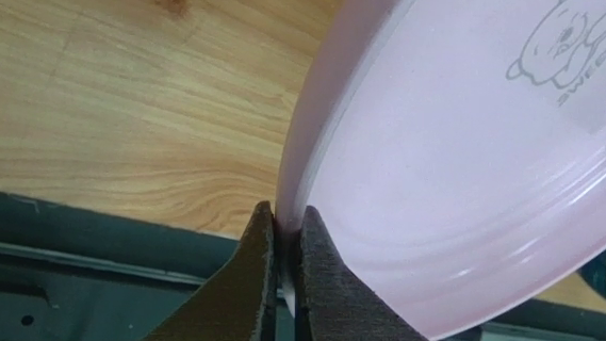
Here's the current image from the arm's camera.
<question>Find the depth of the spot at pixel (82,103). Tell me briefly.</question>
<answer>Roughly 13.1in from the viewpoint.</answer>
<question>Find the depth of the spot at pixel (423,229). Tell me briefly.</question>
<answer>Roughly 7.6in from the viewpoint.</answer>
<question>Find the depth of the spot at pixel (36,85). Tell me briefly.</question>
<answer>Roughly 12.5in from the viewpoint.</answer>
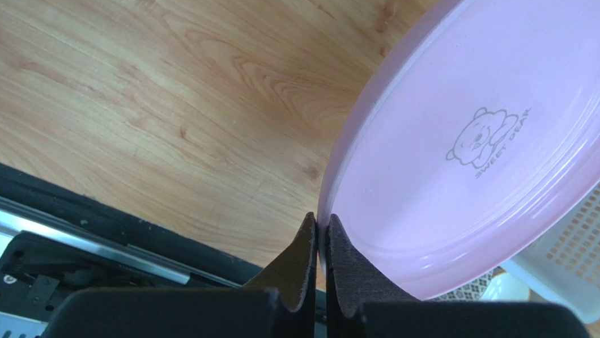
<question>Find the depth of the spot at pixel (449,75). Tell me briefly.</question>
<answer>Roughly 5.2in from the viewpoint.</answer>
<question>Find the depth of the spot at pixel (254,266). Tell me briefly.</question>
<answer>Roughly 15.7in from the viewpoint.</answer>
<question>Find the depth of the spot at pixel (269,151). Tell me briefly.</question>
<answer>Roughly 14.3in from the viewpoint.</answer>
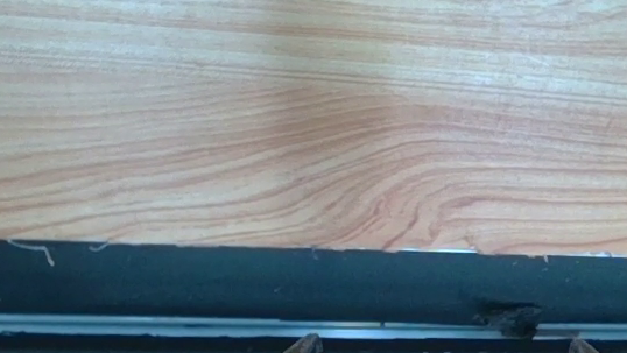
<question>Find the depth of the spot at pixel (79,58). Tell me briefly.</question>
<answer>Roughly 8.3in from the viewpoint.</answer>
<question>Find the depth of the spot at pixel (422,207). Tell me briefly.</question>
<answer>Roughly 9.0in from the viewpoint.</answer>
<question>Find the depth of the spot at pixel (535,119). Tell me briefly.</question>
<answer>Roughly 8.6in from the viewpoint.</answer>
